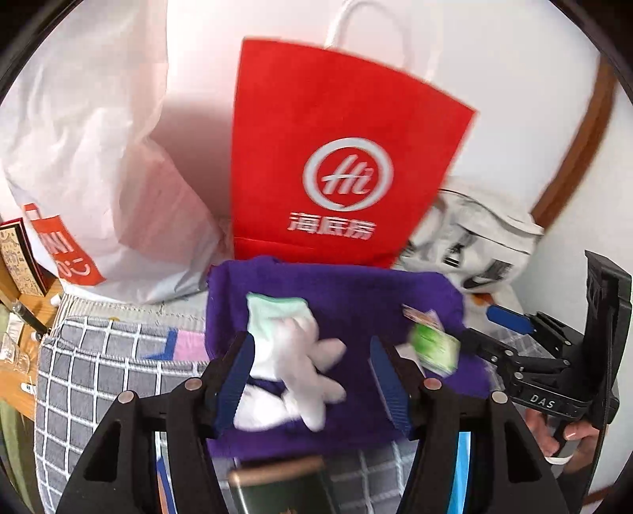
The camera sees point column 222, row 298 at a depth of 25.1 centimetres.
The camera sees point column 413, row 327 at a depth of 30.1 centimetres.
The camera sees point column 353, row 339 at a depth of 28.9 centimetres.
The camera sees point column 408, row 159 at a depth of 20.8 centimetres.
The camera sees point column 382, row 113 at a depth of 17.0 centimetres.
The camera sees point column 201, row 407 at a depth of 6.6 centimetres.
